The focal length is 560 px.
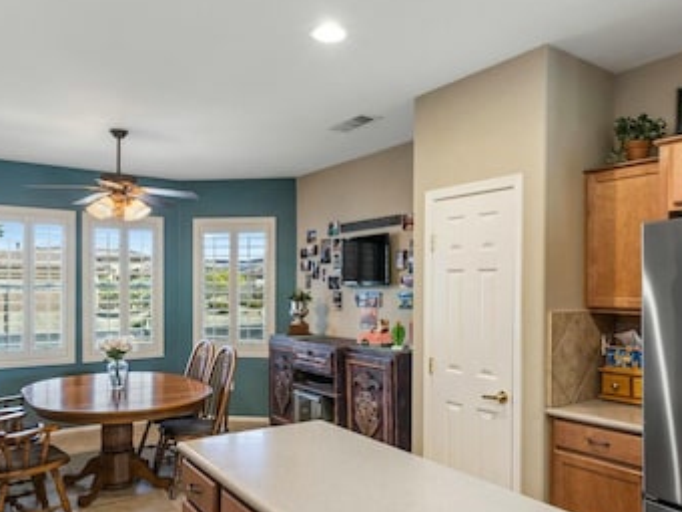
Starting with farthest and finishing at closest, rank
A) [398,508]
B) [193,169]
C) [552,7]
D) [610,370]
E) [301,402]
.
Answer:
[193,169] > [301,402] > [610,370] > [552,7] > [398,508]

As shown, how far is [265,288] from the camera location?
21.4ft

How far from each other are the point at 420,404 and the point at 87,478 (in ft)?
9.40

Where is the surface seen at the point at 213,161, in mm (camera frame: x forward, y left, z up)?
(5778, 1278, 938)

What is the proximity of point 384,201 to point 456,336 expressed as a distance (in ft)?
7.11

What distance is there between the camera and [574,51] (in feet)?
9.98

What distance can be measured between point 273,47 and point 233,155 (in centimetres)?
258

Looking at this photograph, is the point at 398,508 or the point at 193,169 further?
the point at 193,169

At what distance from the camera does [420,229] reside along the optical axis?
3.68 metres

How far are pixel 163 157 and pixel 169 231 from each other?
4.01 ft

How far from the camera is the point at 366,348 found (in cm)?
440

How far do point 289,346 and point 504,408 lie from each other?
2.72 metres

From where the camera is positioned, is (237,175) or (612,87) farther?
(237,175)

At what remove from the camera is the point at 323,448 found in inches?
83.5

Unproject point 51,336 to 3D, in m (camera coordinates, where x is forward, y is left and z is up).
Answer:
(5.91, 3.01, -0.85)

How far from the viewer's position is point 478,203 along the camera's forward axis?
3280mm

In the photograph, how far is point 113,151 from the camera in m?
5.38

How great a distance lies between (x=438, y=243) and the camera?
3535 millimetres

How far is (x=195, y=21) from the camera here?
2760 mm

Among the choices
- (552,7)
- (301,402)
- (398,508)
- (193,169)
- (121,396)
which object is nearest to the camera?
(398,508)

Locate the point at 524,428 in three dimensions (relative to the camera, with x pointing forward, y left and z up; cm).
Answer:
(292, -98, -92)

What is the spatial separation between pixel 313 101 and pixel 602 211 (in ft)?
6.59

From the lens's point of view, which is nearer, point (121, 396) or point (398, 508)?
point (398, 508)
